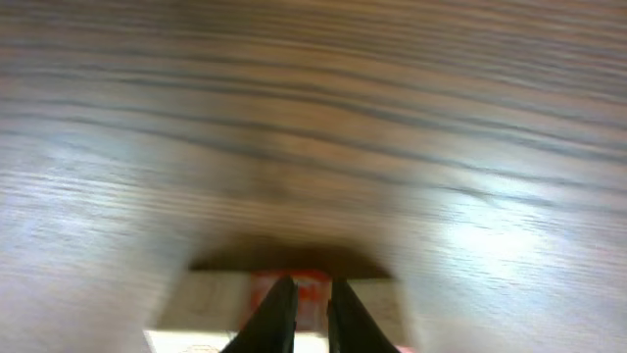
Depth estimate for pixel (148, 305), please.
14.4 cm
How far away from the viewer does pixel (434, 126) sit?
9.9 cm
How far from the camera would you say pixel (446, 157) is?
10.4 cm
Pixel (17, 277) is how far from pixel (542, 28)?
21.8 cm
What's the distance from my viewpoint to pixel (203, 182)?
11.3 cm
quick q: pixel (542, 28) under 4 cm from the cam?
No
